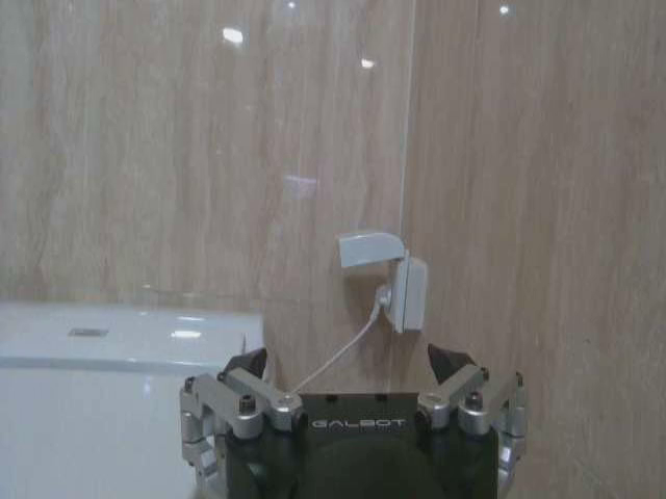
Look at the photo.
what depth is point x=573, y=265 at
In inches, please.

11.8

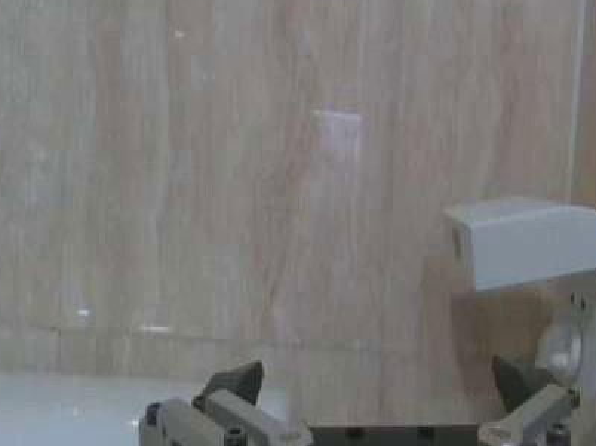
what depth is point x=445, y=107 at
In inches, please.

18.2

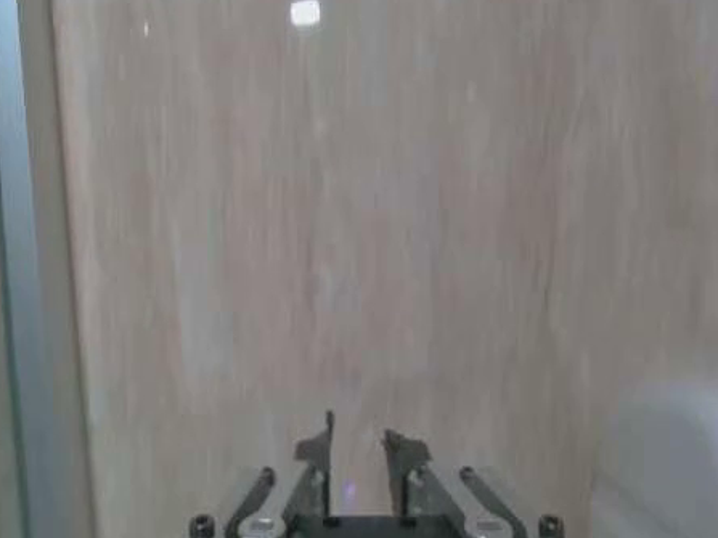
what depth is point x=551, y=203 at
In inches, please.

16.4

